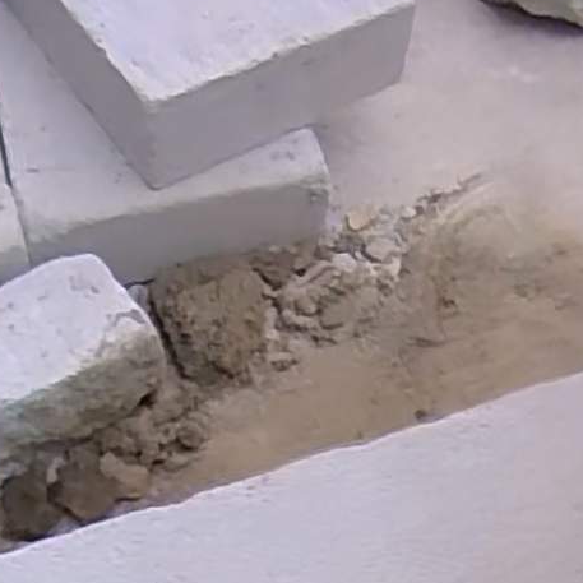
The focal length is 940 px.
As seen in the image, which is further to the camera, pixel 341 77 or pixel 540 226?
pixel 540 226

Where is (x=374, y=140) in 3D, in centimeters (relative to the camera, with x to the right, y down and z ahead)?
(6.5, -11.8, 73.5)

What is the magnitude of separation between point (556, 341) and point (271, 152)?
0.754 ft

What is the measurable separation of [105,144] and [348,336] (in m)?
0.20

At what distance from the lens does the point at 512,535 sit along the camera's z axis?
334 mm

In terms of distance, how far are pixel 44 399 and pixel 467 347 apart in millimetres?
280

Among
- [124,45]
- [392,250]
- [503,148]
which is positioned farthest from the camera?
[503,148]

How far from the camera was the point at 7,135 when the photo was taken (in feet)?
1.97

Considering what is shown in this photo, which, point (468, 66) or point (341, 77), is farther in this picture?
point (468, 66)

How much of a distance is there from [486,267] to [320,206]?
0.14m

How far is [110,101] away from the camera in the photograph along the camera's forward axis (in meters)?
0.57

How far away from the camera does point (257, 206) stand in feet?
1.98

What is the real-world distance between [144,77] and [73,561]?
302 millimetres

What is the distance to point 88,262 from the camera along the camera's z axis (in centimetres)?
54.2

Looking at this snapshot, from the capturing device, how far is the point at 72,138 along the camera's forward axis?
60.3 cm

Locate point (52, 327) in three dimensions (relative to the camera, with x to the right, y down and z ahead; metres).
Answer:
(-0.129, 0.019, 0.511)

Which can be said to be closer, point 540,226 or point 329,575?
point 329,575

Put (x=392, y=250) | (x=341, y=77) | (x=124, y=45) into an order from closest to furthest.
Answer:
(x=124, y=45) < (x=341, y=77) < (x=392, y=250)

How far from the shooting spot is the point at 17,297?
526mm

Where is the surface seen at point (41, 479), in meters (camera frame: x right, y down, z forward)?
(-0.135, 0.101, 0.516)

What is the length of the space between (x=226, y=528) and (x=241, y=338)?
0.860 feet

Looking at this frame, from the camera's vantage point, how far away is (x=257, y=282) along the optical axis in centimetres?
61.4

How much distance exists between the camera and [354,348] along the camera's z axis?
62.1 centimetres
